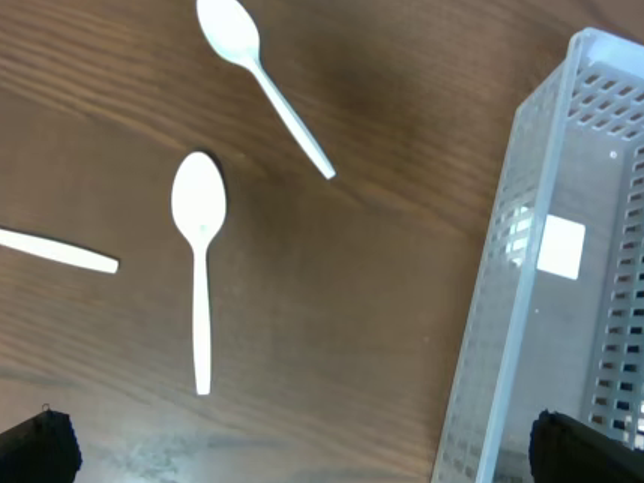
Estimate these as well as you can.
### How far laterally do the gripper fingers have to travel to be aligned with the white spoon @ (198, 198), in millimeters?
Left 71 millimeters

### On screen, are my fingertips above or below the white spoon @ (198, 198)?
Below

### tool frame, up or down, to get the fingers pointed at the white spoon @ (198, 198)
Down

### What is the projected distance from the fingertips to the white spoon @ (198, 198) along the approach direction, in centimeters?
26.5 centimeters

